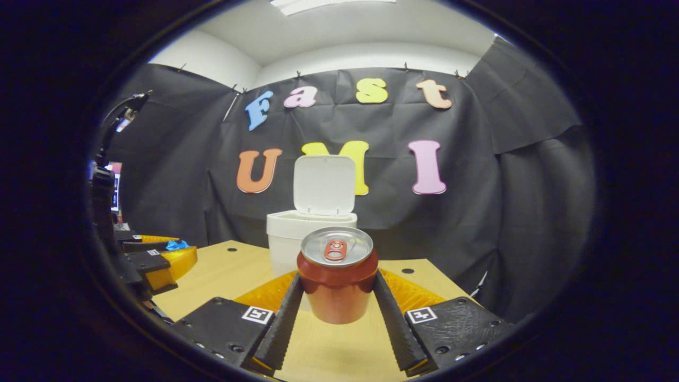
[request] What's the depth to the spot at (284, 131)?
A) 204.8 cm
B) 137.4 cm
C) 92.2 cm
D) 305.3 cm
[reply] C
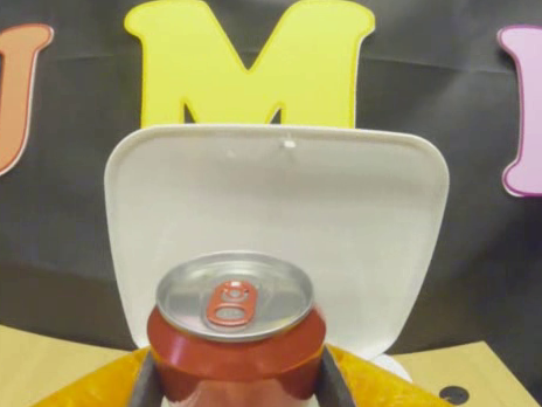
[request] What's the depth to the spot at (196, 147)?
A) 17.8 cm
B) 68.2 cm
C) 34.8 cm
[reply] A
